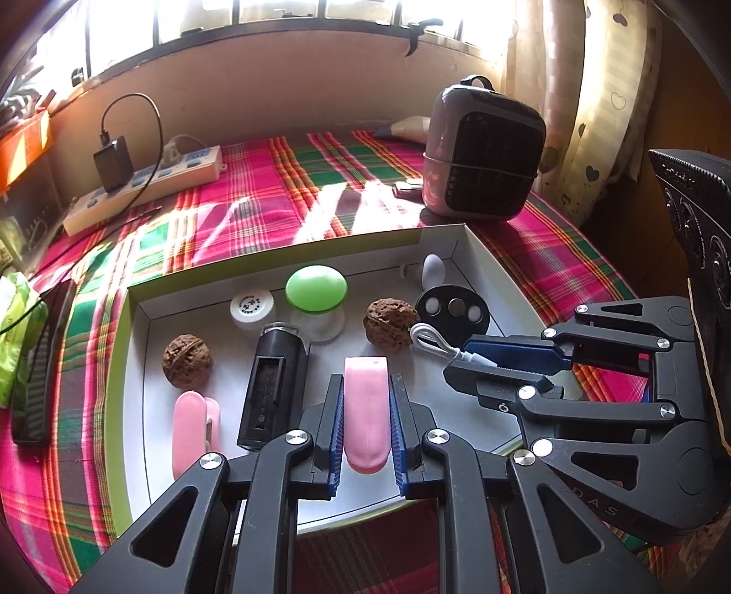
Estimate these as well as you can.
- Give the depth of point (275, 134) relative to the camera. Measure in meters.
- The camera sees point (275, 134) at a depth of 0.398 m.
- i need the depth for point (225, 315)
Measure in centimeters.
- Along the camera's viewing axis, point (225, 315) is 16.5 cm out.
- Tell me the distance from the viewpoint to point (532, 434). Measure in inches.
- Along the camera's viewing axis, point (532, 434) is 3.3 in out.
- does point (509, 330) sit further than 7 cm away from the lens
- Yes.
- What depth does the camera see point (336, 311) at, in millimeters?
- From the viewpoint of this photo, point (336, 311) is 167 mm away.
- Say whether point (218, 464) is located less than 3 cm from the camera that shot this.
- No.
